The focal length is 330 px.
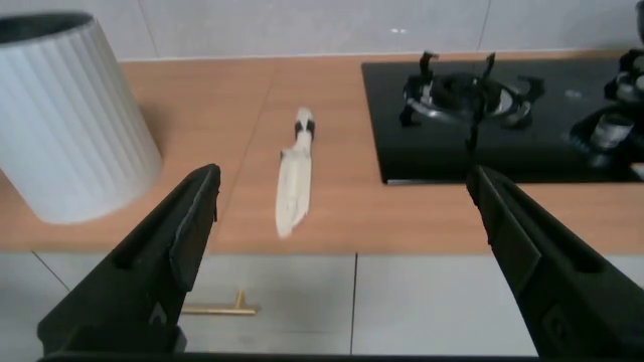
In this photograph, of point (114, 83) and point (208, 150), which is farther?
point (208, 150)

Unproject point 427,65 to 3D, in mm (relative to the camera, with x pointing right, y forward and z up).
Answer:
(200, 612, 215)

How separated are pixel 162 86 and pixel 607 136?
0.741 metres

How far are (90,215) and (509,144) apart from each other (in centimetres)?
54.0

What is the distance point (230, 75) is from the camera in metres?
0.662

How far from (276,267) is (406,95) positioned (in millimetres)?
365

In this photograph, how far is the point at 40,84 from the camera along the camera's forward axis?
0.285 metres

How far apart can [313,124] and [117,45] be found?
24.63 inches

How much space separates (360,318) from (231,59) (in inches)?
23.16

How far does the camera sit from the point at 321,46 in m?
0.774

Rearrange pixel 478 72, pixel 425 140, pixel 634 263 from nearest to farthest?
pixel 634 263, pixel 425 140, pixel 478 72

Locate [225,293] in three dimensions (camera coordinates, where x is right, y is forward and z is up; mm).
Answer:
(-126, 438, -151)

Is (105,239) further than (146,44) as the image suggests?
No

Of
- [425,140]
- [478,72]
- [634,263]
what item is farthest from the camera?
[478,72]

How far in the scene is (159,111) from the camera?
0.563 meters

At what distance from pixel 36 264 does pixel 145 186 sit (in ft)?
0.517

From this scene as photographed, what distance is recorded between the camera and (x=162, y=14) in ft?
2.443

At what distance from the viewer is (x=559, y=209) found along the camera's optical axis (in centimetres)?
37.0

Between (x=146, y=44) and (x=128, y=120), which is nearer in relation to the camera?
(x=128, y=120)

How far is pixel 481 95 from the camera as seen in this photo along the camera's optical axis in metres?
0.542

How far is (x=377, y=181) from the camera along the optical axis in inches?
16.13

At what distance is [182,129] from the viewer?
51.6cm

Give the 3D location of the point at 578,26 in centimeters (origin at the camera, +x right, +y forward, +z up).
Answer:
(57.8, 72.9, 34.6)
